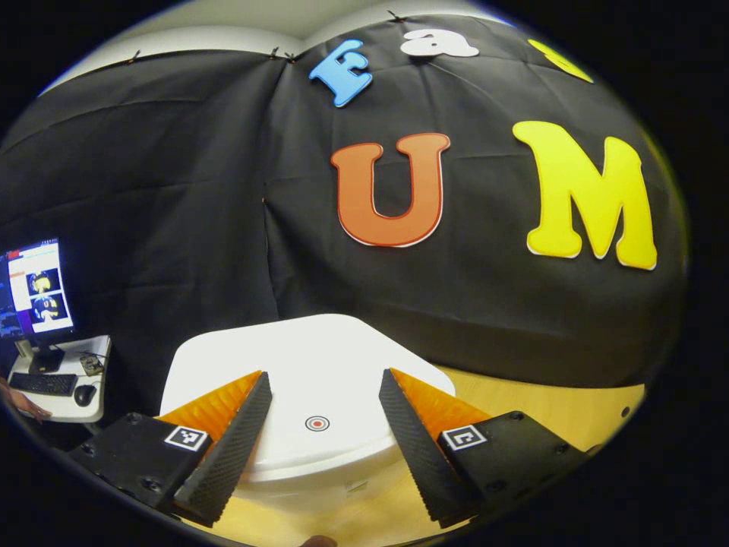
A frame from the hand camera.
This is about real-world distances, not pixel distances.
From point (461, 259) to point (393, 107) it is 41.9 centimeters.
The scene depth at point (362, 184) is 52.5 centimeters.
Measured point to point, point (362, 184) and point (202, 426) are 55.6 centimeters apart.
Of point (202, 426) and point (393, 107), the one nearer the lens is point (202, 426).
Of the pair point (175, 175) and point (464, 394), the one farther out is point (175, 175).
